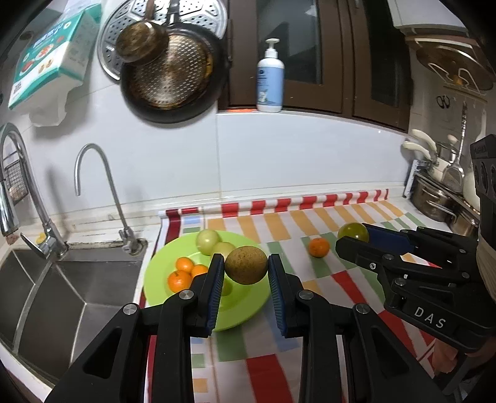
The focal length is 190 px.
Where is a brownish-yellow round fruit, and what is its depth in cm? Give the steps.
Position in the image: (245, 266)
Edges: (246, 245), (246, 284)
Span in pixels = 284 − 245 = 39 px
Actual span ≈ 2.5 cm
Distance = focal length × actual span / span in pixels = 190 × 2.5 / 39 = 12.2 cm
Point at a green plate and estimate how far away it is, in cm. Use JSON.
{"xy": [243, 301], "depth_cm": 25.9}
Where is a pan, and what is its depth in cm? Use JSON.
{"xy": [178, 86], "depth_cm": 28.0}
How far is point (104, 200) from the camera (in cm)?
40.2
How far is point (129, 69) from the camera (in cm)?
23.6
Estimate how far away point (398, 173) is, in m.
0.545
